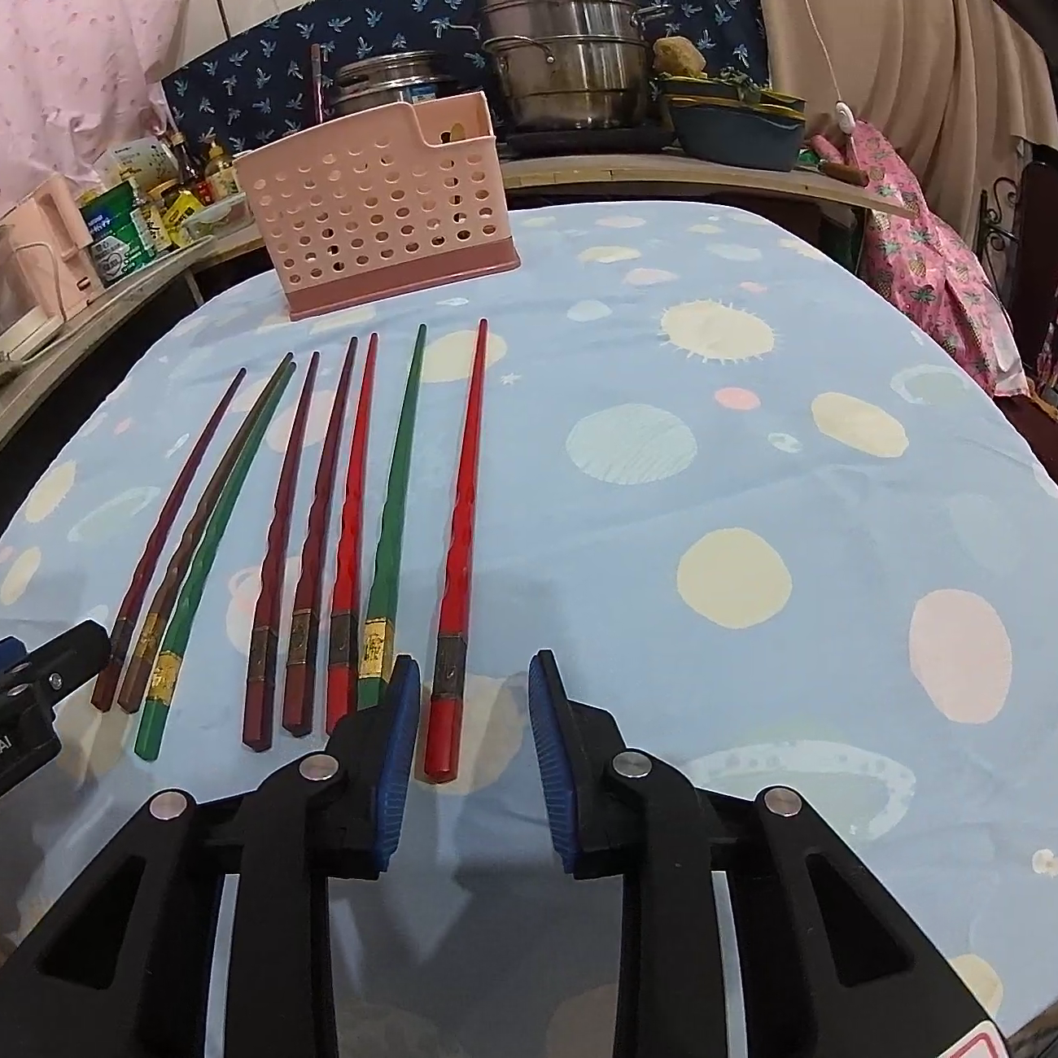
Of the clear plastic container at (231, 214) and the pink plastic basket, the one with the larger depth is the clear plastic container.
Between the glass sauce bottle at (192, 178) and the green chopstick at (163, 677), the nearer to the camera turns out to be the green chopstick.
